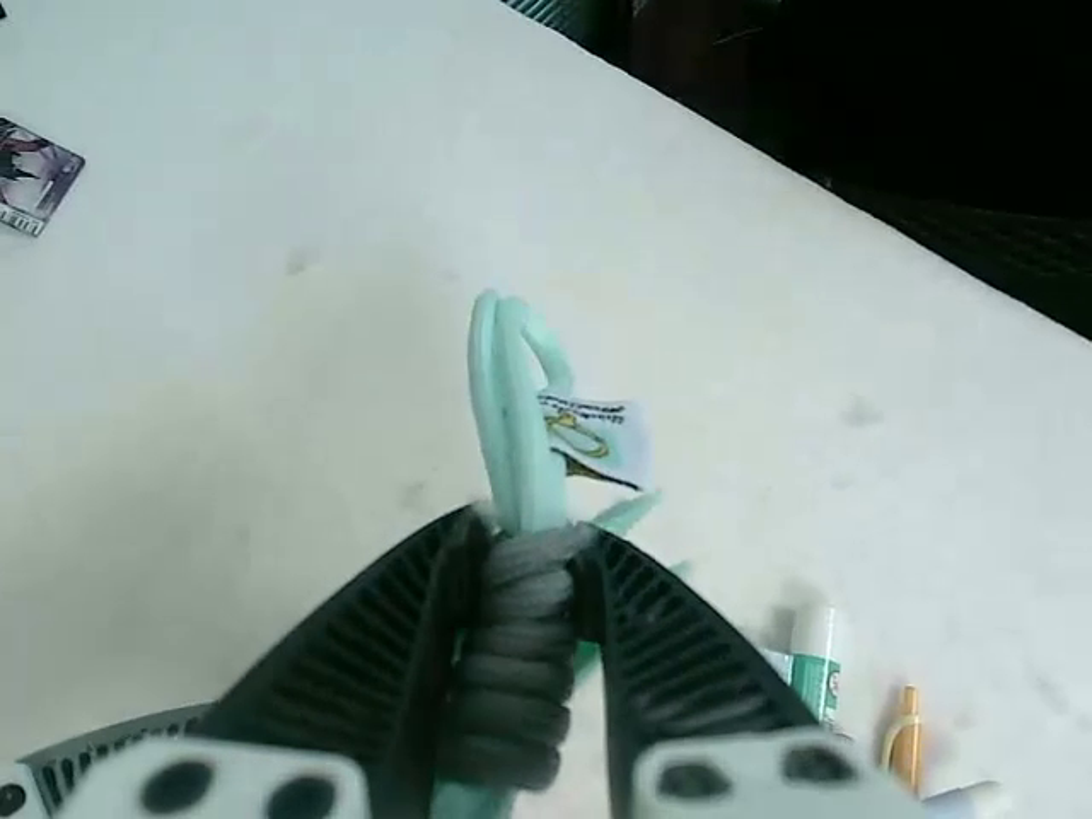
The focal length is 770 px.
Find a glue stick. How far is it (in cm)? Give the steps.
Pixel: (816, 627)
Edge pixels: (791, 662), (840, 667)
Size in the image = sqrt((840 - 791)^2 + (667 - 662)^2) = 49 px
Real size ≈ 2.0 cm
Depth = focal length * real size / size in the image = 770 * 2.0 / 49 = 31.4 cm
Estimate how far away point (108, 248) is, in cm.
35.5
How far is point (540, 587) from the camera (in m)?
0.128
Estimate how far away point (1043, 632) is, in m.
0.319
